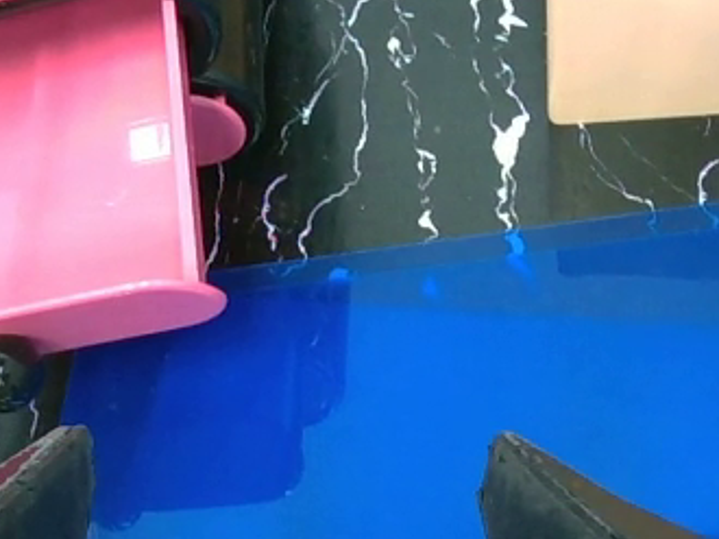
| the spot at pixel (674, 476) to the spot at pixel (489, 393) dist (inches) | 2.8 |
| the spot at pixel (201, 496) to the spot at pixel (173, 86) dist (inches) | 6.2 |
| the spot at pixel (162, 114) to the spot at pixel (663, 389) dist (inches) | 8.6 |
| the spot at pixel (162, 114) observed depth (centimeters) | 33.9 |
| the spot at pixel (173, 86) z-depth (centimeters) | 32.0 |
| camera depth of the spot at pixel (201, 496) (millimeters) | 331 |
